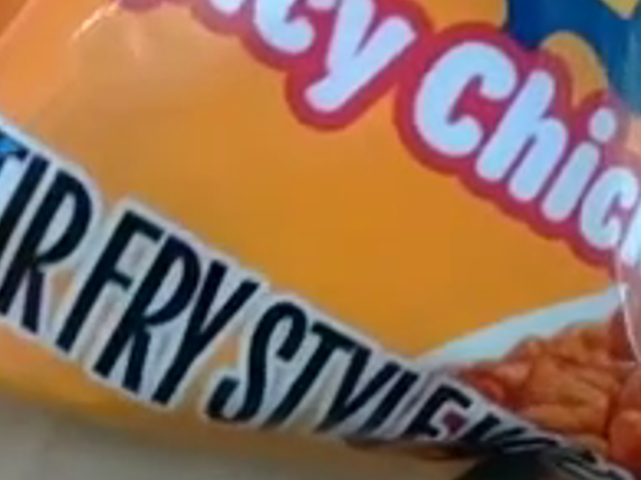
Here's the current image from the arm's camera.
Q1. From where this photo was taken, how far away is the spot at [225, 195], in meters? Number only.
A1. 0.088

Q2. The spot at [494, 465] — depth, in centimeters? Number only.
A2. 9.7

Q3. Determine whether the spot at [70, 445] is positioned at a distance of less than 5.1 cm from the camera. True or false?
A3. false

